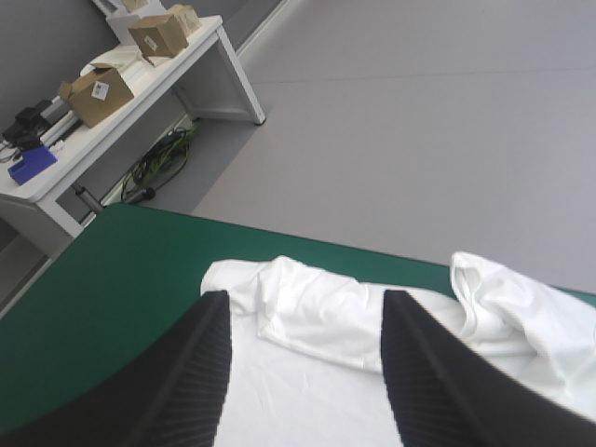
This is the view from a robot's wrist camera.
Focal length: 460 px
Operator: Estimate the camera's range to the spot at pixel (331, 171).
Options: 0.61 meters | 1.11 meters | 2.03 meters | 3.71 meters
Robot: 2.03 meters
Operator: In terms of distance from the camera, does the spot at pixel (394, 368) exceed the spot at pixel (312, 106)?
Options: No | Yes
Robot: No
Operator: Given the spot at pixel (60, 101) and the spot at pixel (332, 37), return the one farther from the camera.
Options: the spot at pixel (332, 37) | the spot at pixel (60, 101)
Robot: the spot at pixel (332, 37)
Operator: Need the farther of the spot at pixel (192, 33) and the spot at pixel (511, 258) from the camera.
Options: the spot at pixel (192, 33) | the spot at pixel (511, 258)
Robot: the spot at pixel (192, 33)
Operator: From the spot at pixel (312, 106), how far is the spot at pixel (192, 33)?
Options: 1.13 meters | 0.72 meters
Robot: 0.72 meters
